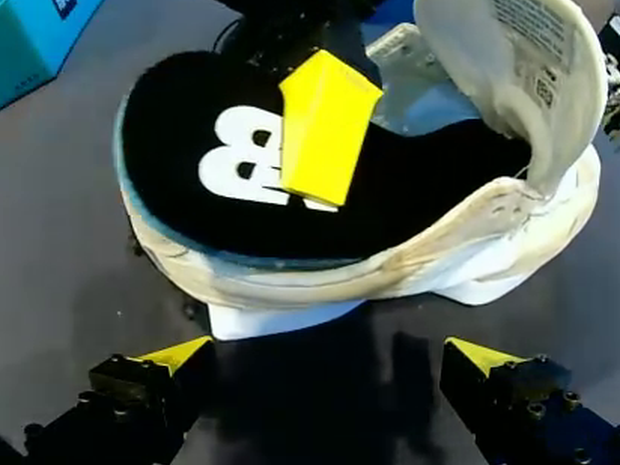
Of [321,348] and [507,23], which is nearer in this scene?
[507,23]

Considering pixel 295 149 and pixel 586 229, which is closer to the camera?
pixel 295 149

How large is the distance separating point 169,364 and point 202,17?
36.2cm

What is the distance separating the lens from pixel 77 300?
179 mm

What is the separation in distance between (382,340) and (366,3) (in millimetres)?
172

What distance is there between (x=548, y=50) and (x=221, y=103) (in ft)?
0.303

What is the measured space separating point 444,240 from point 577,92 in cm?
6.1

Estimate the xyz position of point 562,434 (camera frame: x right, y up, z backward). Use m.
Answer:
(0.056, -0.047, -0.044)

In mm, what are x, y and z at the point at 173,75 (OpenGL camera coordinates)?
(-36, 40, -69)

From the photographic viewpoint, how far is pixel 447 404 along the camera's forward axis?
158mm

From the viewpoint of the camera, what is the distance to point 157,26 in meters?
0.288

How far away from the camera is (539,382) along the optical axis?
6.3 cm

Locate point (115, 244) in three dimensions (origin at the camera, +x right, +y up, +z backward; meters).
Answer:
(-0.137, -0.009, -0.194)

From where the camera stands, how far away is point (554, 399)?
5.5 centimetres

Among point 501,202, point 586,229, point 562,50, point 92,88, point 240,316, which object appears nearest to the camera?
point 562,50

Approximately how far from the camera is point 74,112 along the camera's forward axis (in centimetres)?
24.2

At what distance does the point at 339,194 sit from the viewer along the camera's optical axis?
0.087m

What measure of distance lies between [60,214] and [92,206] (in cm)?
3.7

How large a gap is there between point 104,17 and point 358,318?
51.1 centimetres

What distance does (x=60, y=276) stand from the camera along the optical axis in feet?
0.606

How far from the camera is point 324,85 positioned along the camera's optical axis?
8.0 cm

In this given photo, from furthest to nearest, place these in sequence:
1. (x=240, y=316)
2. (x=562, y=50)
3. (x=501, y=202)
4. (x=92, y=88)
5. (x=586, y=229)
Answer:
(x=92, y=88) → (x=586, y=229) → (x=240, y=316) → (x=501, y=202) → (x=562, y=50)

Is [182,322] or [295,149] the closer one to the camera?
[295,149]
